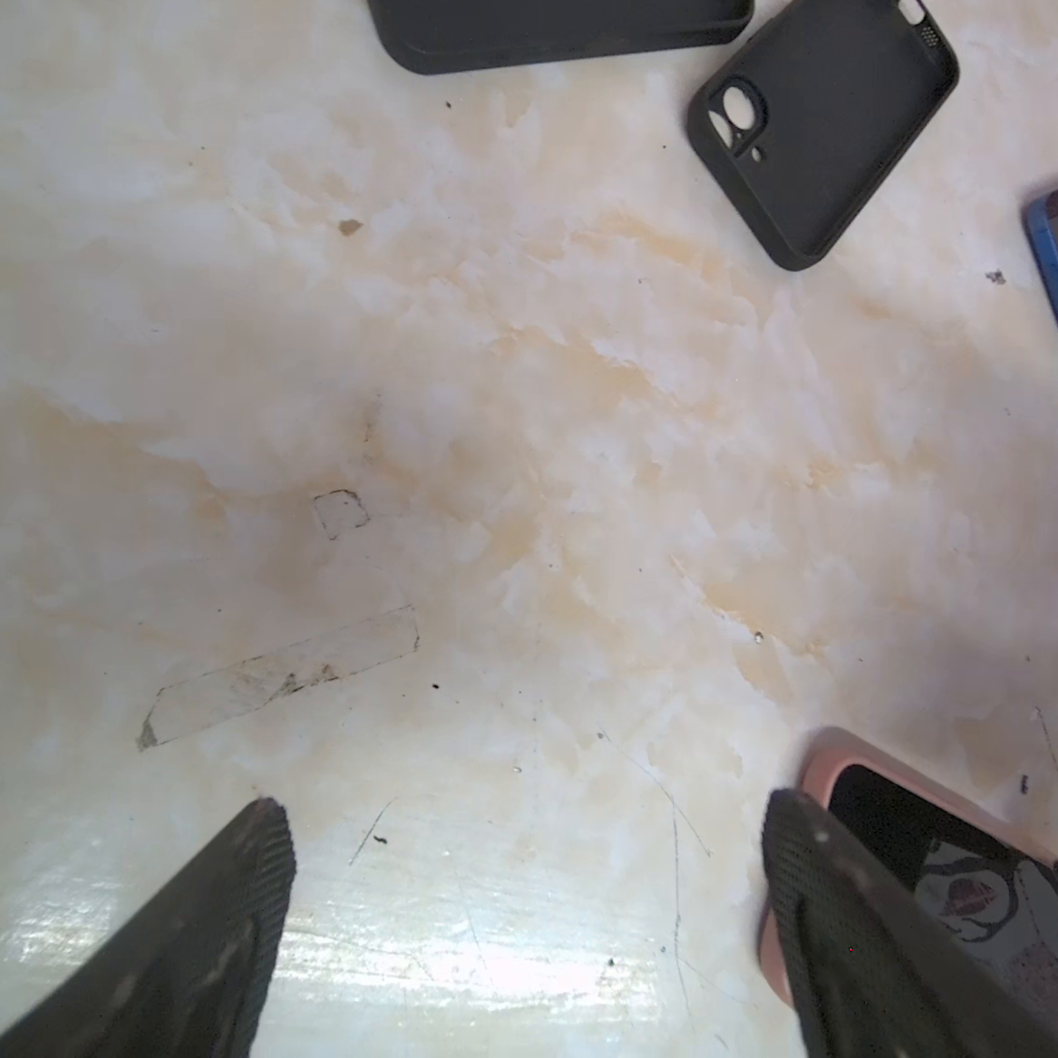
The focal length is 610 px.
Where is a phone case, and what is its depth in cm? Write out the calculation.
Location: (843, 79)
Edges: (755, 34), (889, 171)
Apparent size = √((889 − 755)² + (171 − 34)²) = 192 px
True size ≈ 7.7 cm
Distance = focal length × true size / apparent size = 610 × 7.7 / 192 = 24.5 cm
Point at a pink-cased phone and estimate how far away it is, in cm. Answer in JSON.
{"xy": [837, 748], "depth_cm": 21.0}
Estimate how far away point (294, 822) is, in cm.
15.2
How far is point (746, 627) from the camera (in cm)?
20.6
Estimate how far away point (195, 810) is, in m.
0.14
